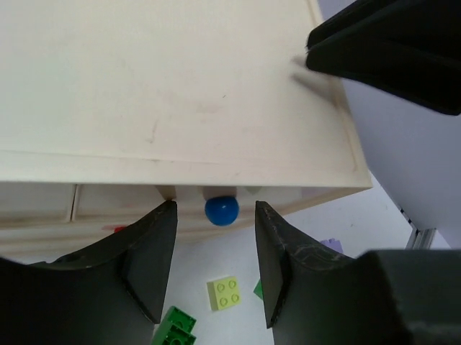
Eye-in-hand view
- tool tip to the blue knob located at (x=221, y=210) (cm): 0.4
